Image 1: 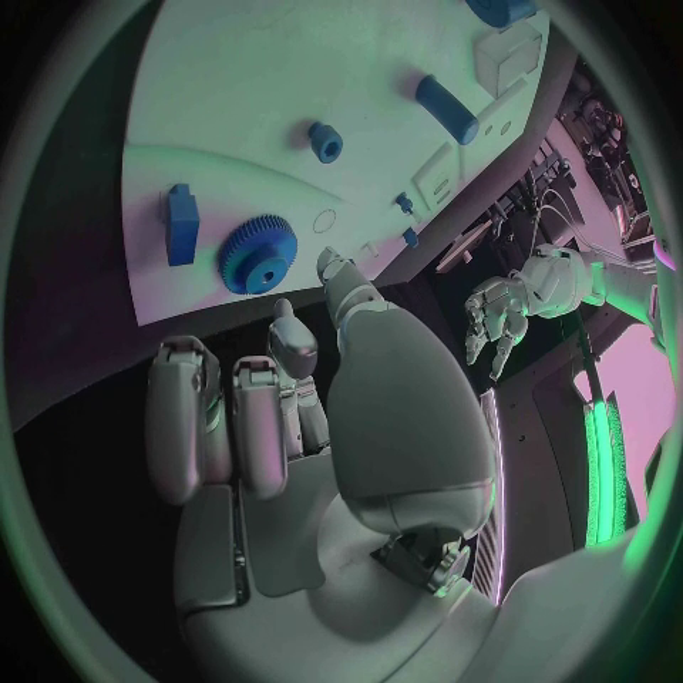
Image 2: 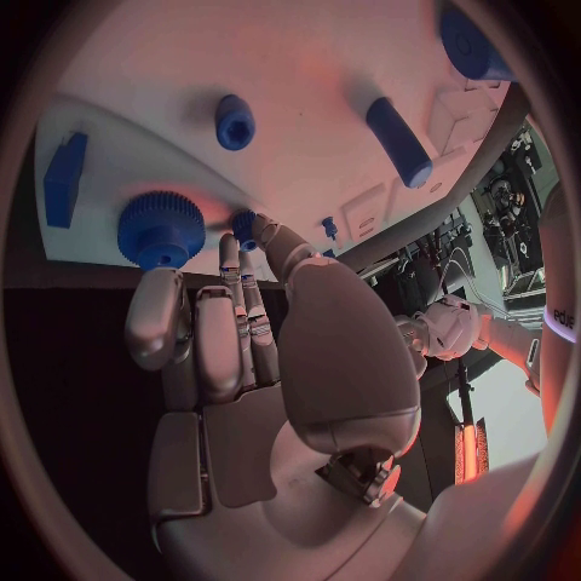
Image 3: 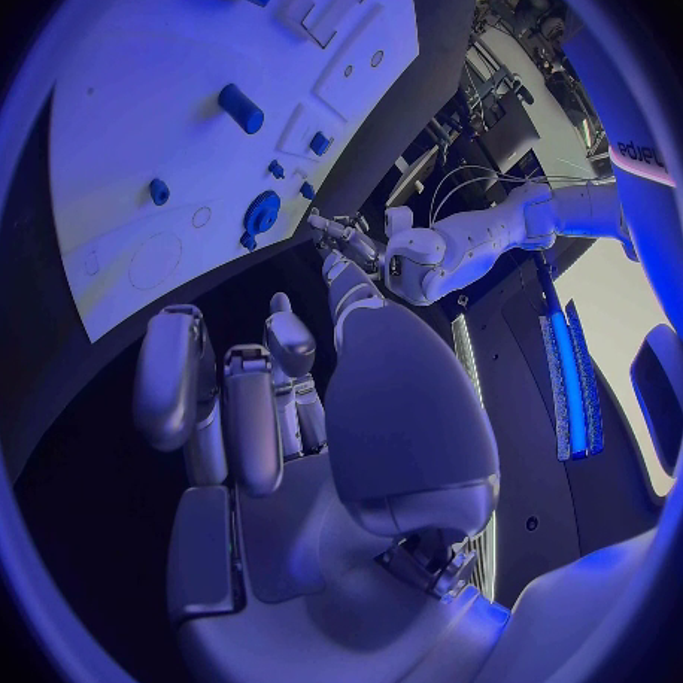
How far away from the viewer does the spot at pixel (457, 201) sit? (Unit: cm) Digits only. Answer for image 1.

29.4

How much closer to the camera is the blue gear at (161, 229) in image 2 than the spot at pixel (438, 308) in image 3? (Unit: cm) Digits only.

242.6

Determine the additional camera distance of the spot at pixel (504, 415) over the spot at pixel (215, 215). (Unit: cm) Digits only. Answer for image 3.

106.5

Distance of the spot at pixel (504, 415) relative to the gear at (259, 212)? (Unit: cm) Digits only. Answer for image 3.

184.0

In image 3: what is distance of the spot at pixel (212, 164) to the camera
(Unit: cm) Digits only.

13.1

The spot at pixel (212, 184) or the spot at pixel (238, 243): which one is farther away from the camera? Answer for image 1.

spot at pixel (238, 243)

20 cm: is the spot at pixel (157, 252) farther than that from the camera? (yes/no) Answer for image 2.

No.

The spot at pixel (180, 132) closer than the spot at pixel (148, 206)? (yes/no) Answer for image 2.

Yes.

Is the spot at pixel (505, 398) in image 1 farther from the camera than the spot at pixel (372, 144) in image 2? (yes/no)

Yes.

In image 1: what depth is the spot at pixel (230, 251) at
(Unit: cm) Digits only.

10.8

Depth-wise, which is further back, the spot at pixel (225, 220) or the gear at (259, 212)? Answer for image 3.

gear at (259, 212)

